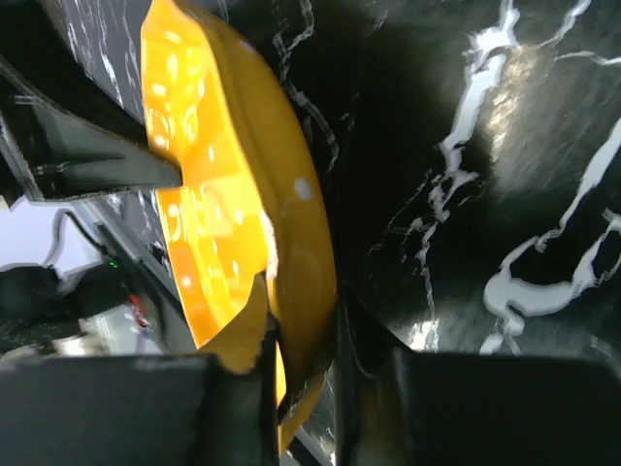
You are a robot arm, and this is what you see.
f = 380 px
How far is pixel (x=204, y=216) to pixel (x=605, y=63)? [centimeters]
19.7
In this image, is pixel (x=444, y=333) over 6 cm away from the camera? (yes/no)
yes
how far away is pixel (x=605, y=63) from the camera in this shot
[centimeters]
8.3
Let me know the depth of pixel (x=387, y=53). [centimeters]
12.1
